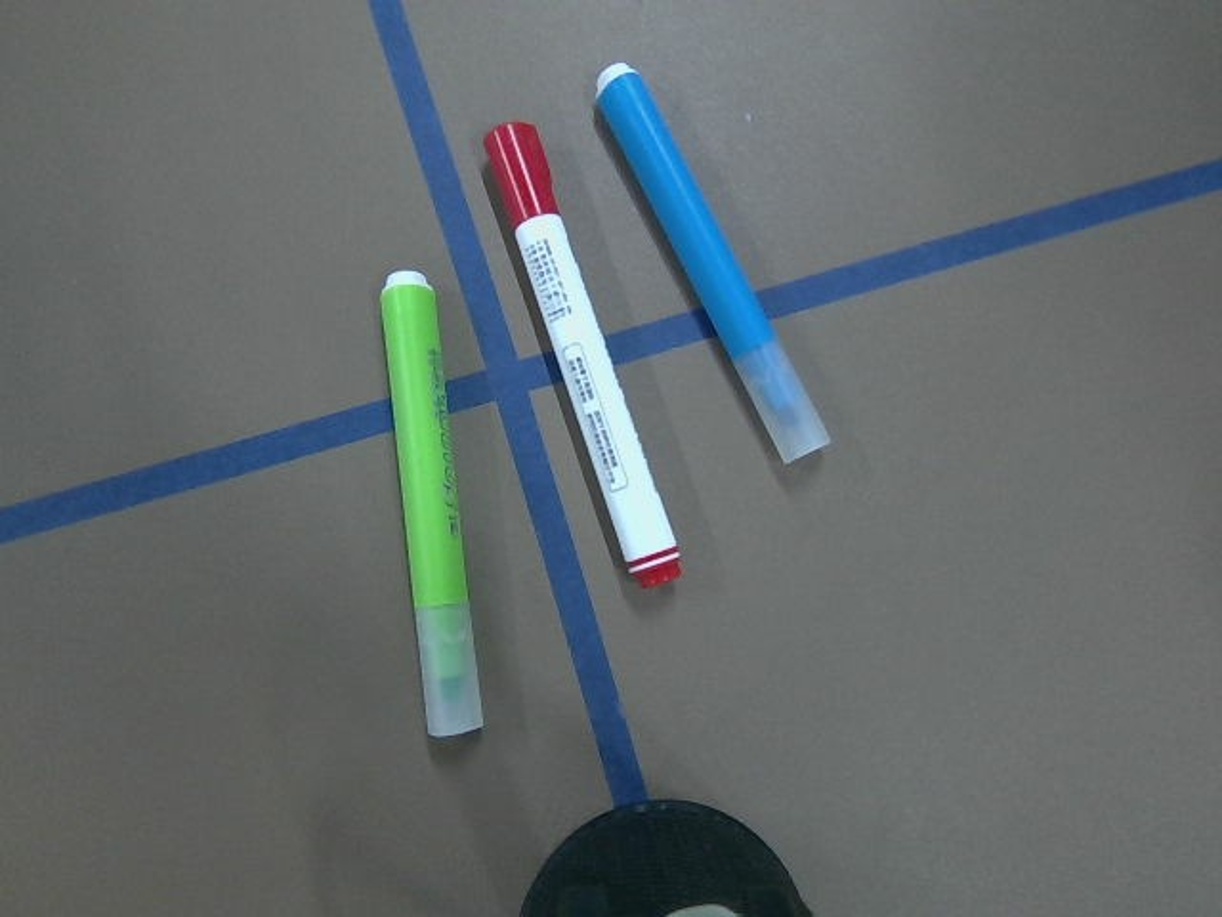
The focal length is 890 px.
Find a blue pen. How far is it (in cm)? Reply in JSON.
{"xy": [631, 109], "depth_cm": 26.8}
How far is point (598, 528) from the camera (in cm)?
26.3
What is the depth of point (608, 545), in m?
0.263
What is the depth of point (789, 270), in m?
0.277
